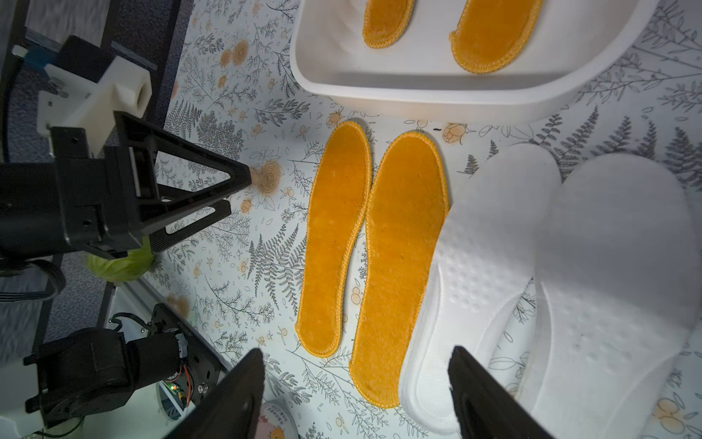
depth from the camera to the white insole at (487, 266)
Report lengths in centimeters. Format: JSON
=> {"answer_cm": 19.4}
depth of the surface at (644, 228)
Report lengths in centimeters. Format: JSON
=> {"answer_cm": 15.5}
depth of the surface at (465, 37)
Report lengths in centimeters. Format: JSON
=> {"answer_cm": 21.9}
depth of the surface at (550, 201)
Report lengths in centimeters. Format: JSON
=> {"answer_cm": 18.2}
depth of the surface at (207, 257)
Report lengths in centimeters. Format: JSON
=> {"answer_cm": 38.8}
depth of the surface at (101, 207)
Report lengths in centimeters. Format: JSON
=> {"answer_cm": 13.8}
